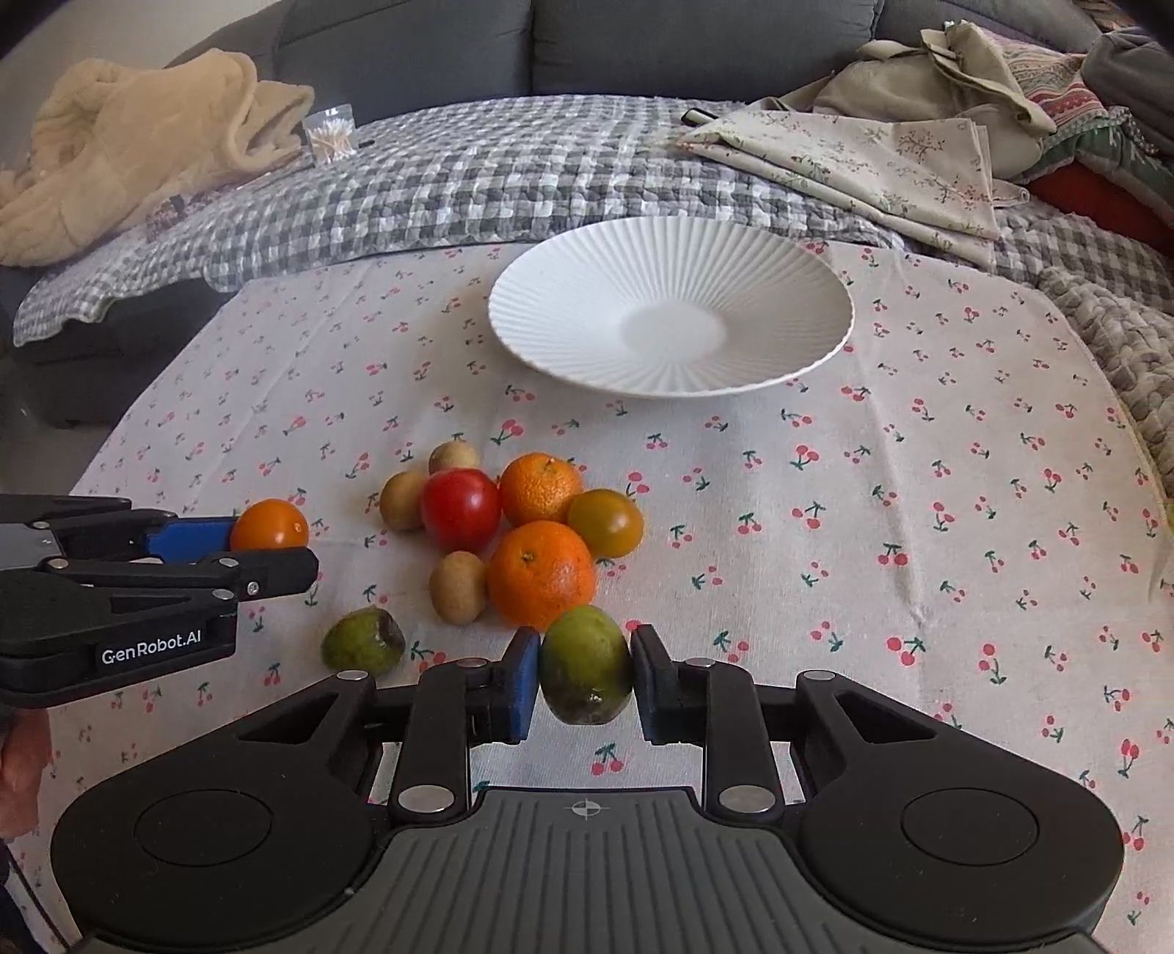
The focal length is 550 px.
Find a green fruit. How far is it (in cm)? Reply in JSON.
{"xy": [585, 665], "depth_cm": 12.1}
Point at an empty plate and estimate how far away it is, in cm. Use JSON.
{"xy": [558, 279], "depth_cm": 34.3}
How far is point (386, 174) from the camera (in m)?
0.468
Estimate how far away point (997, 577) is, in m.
0.203
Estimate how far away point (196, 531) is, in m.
0.184
